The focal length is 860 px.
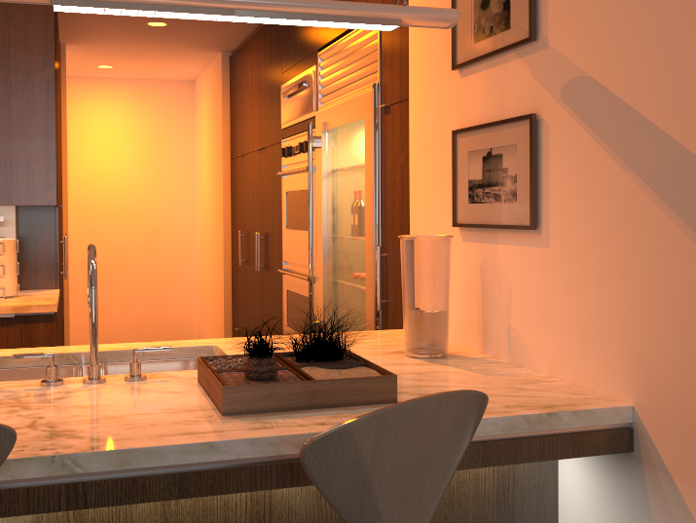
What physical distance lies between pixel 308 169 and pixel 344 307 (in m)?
0.74

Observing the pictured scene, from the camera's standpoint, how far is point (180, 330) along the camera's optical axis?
8.35 meters

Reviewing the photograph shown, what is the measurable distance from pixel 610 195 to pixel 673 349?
1.24 feet

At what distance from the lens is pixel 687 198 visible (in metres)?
1.69

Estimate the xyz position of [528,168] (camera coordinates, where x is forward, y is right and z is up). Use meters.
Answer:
(2.24, 0.47, 0.24)

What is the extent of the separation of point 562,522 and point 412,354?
1.97 feet

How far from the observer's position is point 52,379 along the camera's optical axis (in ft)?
6.95

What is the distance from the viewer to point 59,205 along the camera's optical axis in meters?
5.17

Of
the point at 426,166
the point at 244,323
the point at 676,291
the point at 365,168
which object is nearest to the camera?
the point at 676,291

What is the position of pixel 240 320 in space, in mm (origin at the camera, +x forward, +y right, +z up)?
(6486, -803, -444)

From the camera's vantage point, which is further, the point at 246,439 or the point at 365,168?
the point at 365,168

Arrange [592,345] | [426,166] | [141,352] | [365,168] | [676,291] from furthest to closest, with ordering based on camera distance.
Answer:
1. [365,168]
2. [426,166]
3. [141,352]
4. [592,345]
5. [676,291]

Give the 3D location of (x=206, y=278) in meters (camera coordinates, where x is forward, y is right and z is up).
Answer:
(7.71, -1.26, -0.15)

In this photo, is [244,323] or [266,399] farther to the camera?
[244,323]

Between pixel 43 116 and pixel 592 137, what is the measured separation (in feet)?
10.2

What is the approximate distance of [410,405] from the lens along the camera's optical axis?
1335 mm

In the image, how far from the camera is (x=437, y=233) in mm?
2854

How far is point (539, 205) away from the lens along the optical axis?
87.6 inches

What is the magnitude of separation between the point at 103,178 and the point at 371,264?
517 cm

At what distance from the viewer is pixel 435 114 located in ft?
9.32

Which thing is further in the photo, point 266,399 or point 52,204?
point 52,204

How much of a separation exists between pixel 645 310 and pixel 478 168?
823 millimetres

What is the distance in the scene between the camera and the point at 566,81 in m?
2.09
